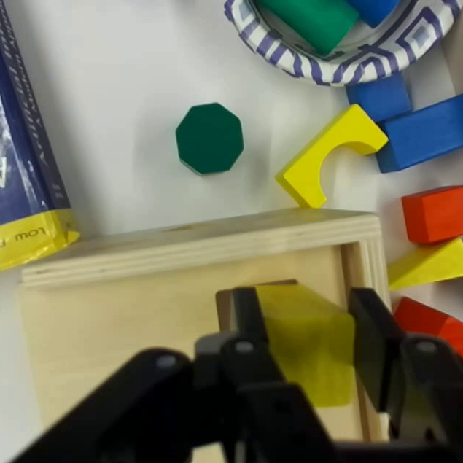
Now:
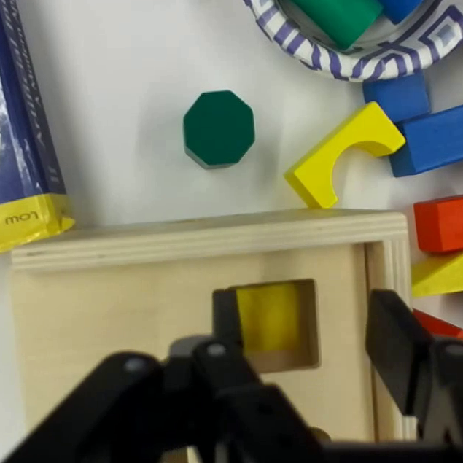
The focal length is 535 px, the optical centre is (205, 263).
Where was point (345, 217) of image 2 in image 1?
[323, 222]
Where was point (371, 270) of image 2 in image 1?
[350, 270]
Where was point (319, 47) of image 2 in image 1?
[300, 55]
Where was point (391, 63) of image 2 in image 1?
[370, 66]
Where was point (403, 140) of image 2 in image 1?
[386, 138]
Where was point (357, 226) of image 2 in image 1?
[335, 229]
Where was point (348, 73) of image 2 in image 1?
[329, 79]
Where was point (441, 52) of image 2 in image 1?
[417, 54]
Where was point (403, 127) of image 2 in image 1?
[385, 126]
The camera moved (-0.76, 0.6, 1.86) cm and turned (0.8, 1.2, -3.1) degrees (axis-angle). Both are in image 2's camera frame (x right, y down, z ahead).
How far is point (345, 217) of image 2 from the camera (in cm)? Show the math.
In image 1: (323, 222)
Lens distortion: small
With the camera's turn undone = (323, 222) rotated by (-0.8, -1.2, 3.1) degrees = (313, 236)
Disparity in x = 313 - 345 = -32 px
Pixels from centre = 313 - 205 = 108 px
Depth = (focal length * move right - pixels from centre * move ahead) / disparity = (535 * (-0.76) - 108 * 1.86) / (-32) = (-406.6 - 200.88) / (-32) = -607.48 / (-32) = 19.0 cm
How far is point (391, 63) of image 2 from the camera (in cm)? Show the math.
In image 1: (370, 66)
Lens distortion: small
With the camera's turn undone = (370, 66) rotated by (-0.8, -1.2, 3.1) degrees = (367, 84)
Disparity in x = 367 - 391 = -24 px
Pixels from centre = 367 - 205 = 162 px
Depth = (focal length * move right - pixels from centre * move ahead) / disparity = (535 * (-0.76) - 162 * 1.86) / (-24) = (-406.6 - 301.32) / (-24) = -707.92 / (-24) = 29.5 cm
